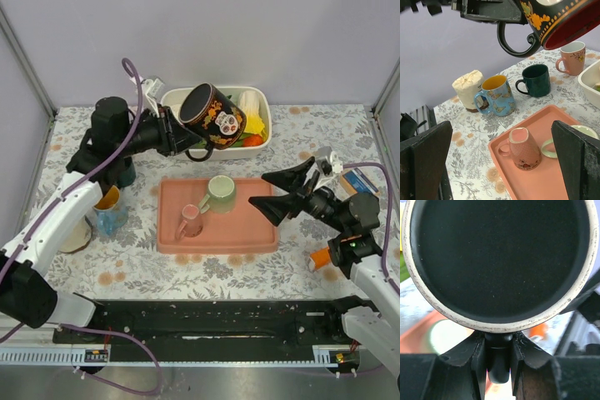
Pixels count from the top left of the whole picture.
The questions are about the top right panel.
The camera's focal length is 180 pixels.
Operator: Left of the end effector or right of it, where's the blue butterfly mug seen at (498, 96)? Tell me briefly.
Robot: My answer: left.
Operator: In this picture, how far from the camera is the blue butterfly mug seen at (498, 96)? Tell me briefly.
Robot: The depth is 21.9 inches.
